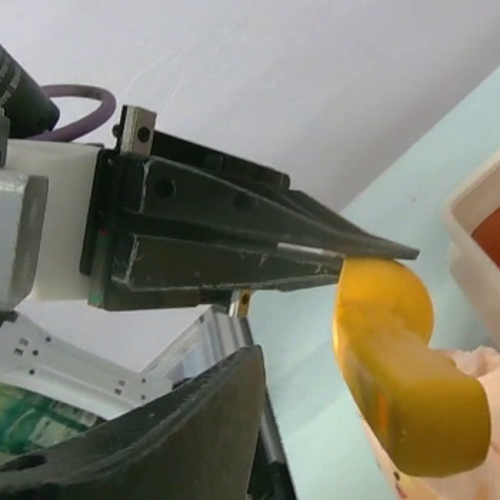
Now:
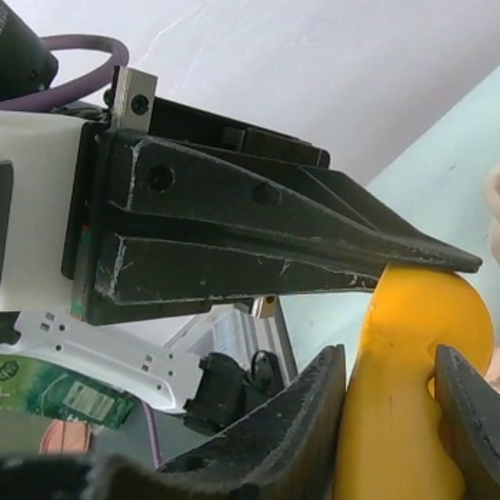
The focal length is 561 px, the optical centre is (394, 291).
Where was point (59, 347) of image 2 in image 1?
[32, 372]
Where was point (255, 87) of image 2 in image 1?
[225, 126]
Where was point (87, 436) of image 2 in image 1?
hidden
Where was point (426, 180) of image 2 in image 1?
[389, 211]
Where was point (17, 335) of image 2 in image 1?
out of view
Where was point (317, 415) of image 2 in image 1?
on the gripper
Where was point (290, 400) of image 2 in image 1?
on the gripper
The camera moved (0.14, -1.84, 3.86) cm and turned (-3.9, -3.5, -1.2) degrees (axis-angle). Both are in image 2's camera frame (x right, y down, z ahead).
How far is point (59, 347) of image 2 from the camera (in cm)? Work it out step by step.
Same point in image 1: (32, 372)
Lens distortion: too large to triangulate
Depth by eye ≈ 52.3 cm
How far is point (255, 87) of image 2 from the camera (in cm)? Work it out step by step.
Same point in image 1: (225, 126)
Lens distortion: small
Corrected for the turn = (225, 126) rotated by (3.9, 3.5, 1.2) degrees = (262, 83)
Shift in x = 262 − 255 = 7 px, too small to triangulate
Depth by eye ≈ 75.7 cm
